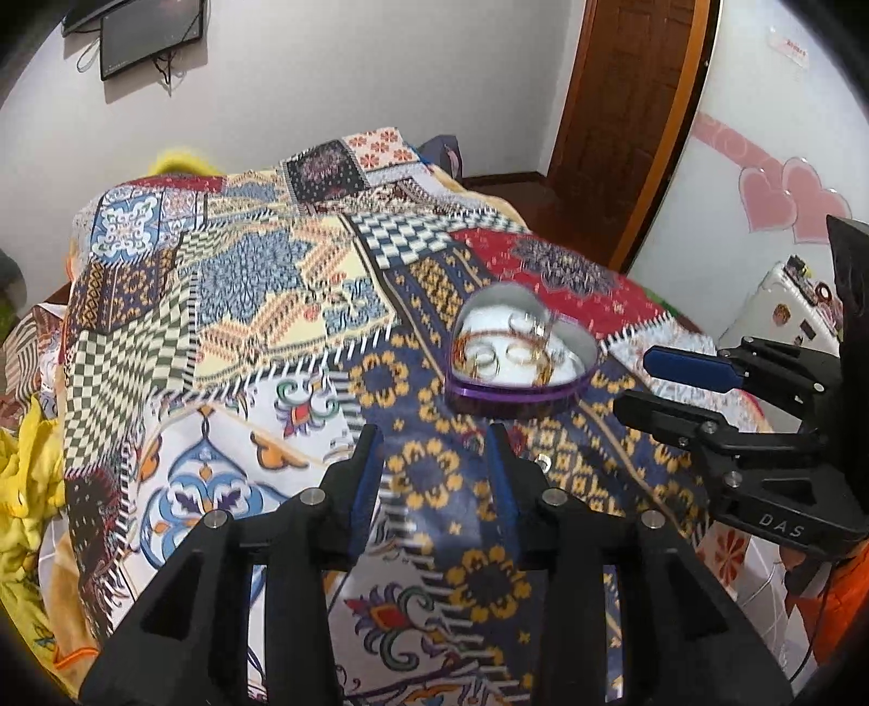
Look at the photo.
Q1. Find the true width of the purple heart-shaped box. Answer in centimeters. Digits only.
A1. 9.0

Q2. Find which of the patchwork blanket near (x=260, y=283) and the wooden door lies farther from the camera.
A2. wooden door

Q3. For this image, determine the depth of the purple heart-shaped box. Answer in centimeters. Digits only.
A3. 18.1

